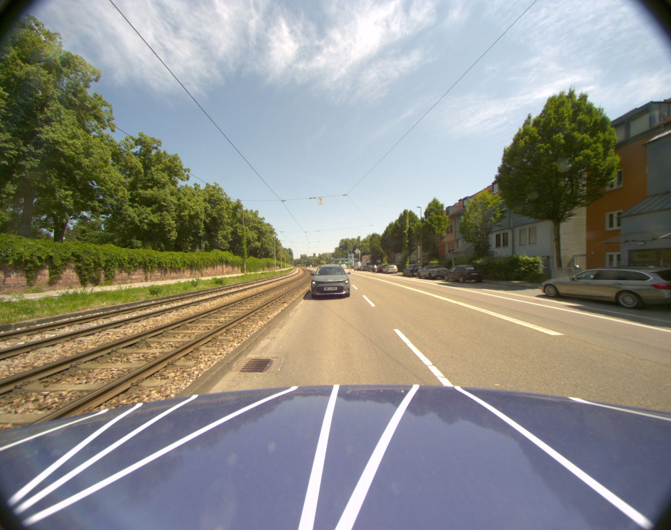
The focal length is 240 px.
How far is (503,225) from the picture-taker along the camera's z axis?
24884mm

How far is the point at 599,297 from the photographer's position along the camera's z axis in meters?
9.33

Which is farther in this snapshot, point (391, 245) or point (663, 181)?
point (391, 245)

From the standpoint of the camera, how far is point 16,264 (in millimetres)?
11701

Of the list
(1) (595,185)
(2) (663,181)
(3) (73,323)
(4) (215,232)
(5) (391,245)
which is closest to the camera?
(3) (73,323)

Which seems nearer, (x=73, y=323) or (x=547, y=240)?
(x=73, y=323)

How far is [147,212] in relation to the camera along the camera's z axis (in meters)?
23.7

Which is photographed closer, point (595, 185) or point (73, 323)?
point (73, 323)

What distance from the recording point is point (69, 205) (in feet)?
49.7

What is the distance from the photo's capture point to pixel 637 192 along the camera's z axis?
14426 mm

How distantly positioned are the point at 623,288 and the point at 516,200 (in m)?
9.98

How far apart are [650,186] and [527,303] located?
36.1 feet

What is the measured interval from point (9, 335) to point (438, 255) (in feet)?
123

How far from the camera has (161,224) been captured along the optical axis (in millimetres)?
24071

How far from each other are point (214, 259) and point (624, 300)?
35.3 m

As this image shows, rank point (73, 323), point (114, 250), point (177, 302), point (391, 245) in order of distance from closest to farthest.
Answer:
point (73, 323) → point (177, 302) → point (114, 250) → point (391, 245)

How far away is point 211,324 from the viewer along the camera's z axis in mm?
6918

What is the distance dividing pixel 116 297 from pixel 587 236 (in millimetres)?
29368

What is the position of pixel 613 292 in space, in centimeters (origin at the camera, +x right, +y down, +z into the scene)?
(1038, 93, 885)

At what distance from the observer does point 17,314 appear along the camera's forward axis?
686 centimetres

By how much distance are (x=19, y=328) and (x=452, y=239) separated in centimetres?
4015

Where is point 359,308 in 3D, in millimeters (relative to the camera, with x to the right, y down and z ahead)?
(854, 1563, 9045)

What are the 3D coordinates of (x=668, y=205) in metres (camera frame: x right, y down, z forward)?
(16.35, -3.08, 11.62)
